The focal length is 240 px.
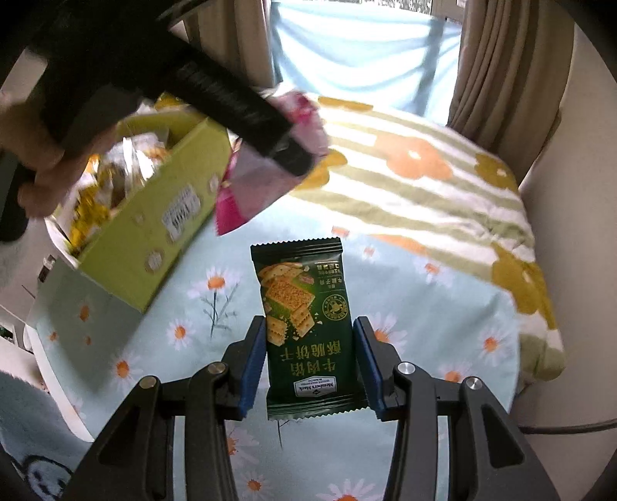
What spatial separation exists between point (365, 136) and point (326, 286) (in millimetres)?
810

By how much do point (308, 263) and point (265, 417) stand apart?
0.159 meters

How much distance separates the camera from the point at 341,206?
0.576 metres

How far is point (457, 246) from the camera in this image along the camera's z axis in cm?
46.8

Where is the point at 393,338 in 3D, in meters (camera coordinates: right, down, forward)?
(0.087, 0.079, 0.226)

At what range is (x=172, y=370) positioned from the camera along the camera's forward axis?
20.1 cm

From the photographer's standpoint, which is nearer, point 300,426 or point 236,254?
point 300,426

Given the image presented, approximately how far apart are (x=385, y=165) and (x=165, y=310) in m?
0.697

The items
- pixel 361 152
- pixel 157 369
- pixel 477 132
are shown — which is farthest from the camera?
pixel 477 132

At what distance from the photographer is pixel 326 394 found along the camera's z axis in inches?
4.04

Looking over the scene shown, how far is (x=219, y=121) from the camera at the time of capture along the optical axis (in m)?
0.064

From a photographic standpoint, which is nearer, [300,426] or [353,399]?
[353,399]

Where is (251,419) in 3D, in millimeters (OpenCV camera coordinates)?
(-54, 145, 181)

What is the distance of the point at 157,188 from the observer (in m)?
0.193

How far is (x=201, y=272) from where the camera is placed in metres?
0.264

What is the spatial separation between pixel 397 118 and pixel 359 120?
0.180 m

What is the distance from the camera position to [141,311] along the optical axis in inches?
9.00

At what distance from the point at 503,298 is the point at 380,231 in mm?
320

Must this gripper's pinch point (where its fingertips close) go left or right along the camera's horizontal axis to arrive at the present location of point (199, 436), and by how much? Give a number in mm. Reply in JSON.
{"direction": "left", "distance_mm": 30}

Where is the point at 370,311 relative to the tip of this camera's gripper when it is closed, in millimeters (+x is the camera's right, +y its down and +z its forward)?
(63, 15, 113)

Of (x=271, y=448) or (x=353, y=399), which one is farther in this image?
(x=271, y=448)

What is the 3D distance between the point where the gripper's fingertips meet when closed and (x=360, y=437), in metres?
0.139

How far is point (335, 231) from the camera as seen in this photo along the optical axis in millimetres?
310

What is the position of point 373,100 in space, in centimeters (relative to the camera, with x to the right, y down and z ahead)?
(37.6, -95.4, 112.1)

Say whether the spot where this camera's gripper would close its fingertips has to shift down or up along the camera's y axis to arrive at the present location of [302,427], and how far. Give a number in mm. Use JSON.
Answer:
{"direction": "down", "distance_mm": 114}

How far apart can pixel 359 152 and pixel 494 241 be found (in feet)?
1.629

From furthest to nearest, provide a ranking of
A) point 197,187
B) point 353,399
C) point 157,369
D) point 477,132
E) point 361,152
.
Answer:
point 477,132, point 361,152, point 197,187, point 157,369, point 353,399
